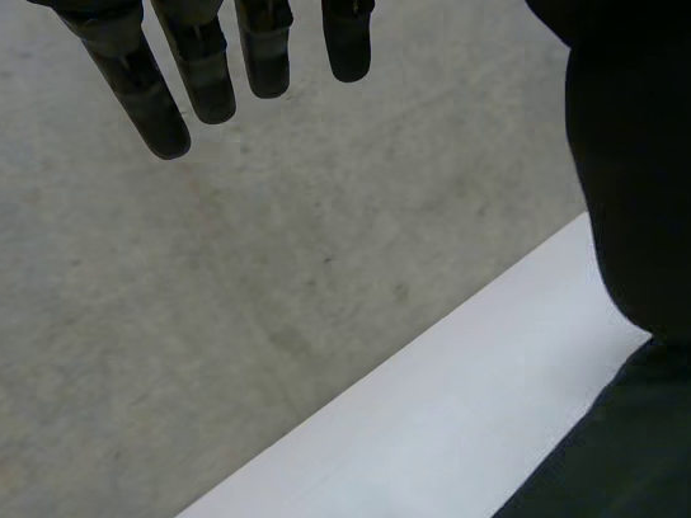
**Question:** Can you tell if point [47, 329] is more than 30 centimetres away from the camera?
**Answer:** Yes

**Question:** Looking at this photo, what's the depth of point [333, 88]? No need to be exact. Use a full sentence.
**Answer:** In camera coordinates, point [333, 88] has a depth of 73 centimetres.

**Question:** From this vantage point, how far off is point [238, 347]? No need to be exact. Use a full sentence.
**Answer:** Relative to the camera, point [238, 347] sits at a depth of 64 centimetres.

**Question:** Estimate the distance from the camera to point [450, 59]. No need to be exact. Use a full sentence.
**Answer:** The picture puts point [450, 59] at a depth of 81 centimetres.

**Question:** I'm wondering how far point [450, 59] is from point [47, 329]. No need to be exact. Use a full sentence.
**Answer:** The estimated distance from point [450, 59] to point [47, 329] is 69 centimetres.

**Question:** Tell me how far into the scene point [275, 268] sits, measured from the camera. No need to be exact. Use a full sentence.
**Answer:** Measured from the camera, point [275, 268] is 67 centimetres away.

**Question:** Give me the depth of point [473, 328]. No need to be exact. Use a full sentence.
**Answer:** Point [473, 328] has a depth from the camera of 66 centimetres.

